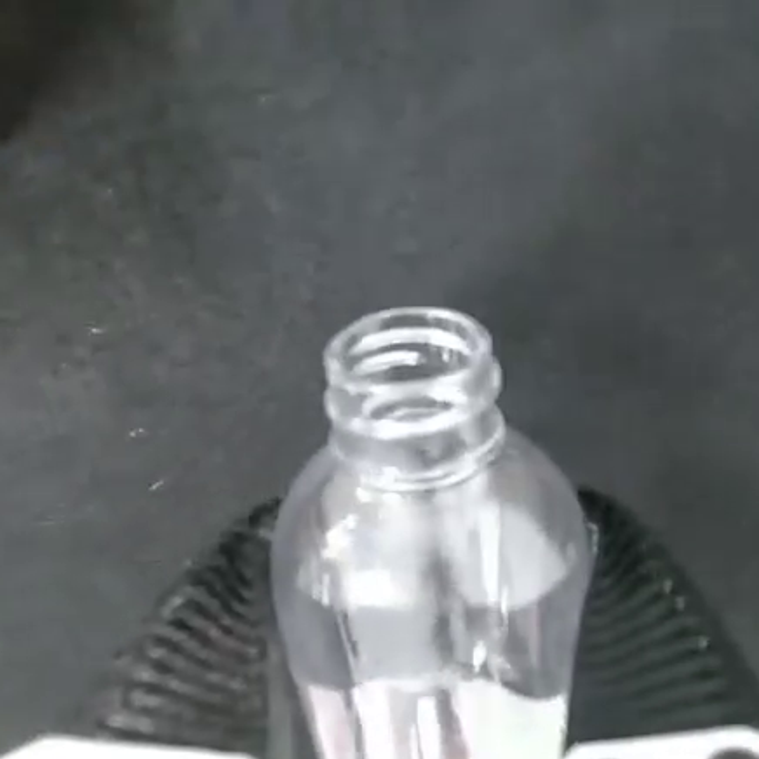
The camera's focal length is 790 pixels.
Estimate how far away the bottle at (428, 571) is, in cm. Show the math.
Real size ≈ 4.5 cm
Edges: (274, 571), (589, 571)
Size in pixels = 589 − 274 = 315 px
Depth = focal length × real size / size in pixels = 790 × 4.5 / 315 = 11.3 cm
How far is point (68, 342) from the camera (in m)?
0.144
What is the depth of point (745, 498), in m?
0.154
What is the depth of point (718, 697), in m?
0.088
